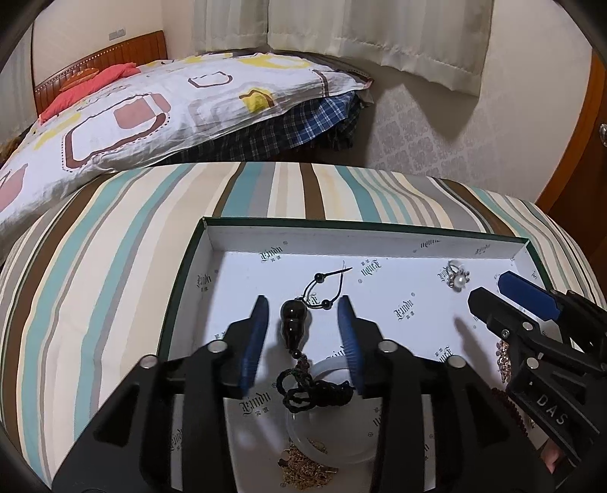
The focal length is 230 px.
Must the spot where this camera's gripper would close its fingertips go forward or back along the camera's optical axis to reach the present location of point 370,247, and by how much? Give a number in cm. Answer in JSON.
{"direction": "forward", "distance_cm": 4.4}

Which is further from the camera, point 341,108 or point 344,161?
point 344,161

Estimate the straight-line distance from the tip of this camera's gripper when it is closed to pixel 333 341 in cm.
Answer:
3.3

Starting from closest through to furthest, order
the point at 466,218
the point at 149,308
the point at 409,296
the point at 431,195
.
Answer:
the point at 149,308 < the point at 409,296 < the point at 466,218 < the point at 431,195

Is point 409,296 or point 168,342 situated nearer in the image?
point 168,342

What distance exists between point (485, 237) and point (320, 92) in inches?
23.59

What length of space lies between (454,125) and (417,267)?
0.685m

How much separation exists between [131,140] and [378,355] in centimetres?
48.5

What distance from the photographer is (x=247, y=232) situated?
0.162m

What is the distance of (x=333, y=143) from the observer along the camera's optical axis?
878mm

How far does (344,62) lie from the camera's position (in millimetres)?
670

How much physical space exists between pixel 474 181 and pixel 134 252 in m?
0.896

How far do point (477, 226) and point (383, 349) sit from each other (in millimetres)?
231

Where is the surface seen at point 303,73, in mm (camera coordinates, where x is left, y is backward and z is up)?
(0, -552, 504)

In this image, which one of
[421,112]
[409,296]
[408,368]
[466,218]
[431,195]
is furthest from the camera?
[421,112]

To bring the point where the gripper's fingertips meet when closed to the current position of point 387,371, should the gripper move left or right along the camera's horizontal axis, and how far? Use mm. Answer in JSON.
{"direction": "right", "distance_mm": 27}

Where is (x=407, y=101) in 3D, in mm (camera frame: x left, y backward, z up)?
(-354, -630, 490)

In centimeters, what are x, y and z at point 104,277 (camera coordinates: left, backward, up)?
(17.3, -14.7, -2.8)

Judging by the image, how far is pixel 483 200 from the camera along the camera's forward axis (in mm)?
296

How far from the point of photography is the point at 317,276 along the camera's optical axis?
0.552 feet

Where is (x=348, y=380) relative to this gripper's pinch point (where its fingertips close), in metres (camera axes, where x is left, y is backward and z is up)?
(-0.027, 0.008, -0.046)

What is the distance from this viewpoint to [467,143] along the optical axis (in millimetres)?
569

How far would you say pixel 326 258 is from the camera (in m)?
0.179

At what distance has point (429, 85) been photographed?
54.0 centimetres

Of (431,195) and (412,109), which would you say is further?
(412,109)

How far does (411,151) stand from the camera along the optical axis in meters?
0.743

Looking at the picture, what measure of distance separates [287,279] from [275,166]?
0.586 feet
